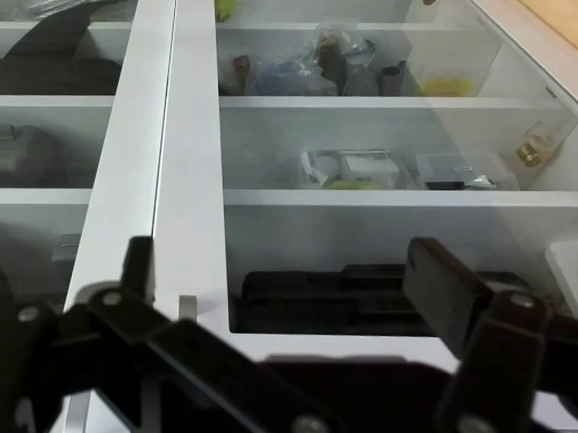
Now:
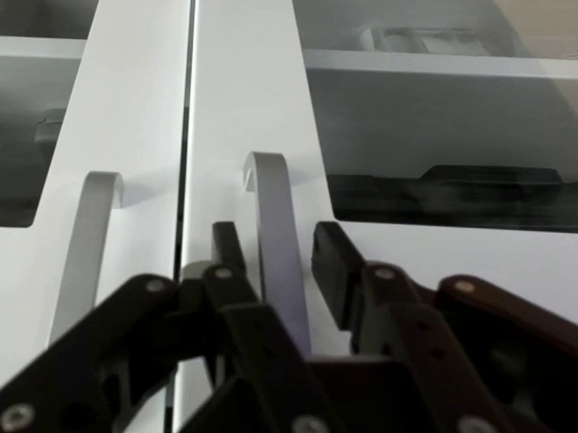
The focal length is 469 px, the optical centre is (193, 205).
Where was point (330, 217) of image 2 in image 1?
[227, 332]
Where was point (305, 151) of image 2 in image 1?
[215, 287]
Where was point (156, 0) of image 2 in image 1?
[134, 174]
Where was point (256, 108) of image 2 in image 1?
[190, 258]
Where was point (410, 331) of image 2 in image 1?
on the gripper
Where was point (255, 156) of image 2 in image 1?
[180, 297]
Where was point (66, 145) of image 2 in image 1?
[76, 286]
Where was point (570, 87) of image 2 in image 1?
[429, 210]
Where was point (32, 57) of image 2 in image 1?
[51, 204]
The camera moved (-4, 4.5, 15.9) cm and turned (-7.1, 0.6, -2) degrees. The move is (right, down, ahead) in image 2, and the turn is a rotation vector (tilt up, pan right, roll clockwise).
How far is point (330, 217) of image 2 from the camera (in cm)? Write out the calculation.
In image 1: (227, 332)
Lens distortion: small
With the camera's turn undone = (227, 332) rotated by (7.1, -0.6, 2) degrees = (218, 272)
Shift in x = 218 − 330 = -112 px
Pixels from centre = 218 − 193 = 25 px
Depth = (focal length × move right − pixels from centre × move ahead) ÷ shift = (469 × (-4) − 25 × 15.9) ÷ (-112) = (-1876 − 397.5) ÷ (-112) = -2273.5 ÷ (-112) = 20.3 cm
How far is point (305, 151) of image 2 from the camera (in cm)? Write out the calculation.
In image 1: (215, 287)
Lens distortion: small
With the camera's turn undone = (215, 287) rotated by (7.1, -0.6, 2) degrees = (208, 229)
Shift in x = 208 − 305 = -97 px
Pixels from centre = 208 − 193 = 15 px
Depth = (focal length × move right − pixels from centre × move ahead) ÷ shift = (469 × (-4) − 15 × 15.9) ÷ (-97) = (-1876 − 238.5) ÷ (-97) = -2114.5 ÷ (-97) = 21.8 cm
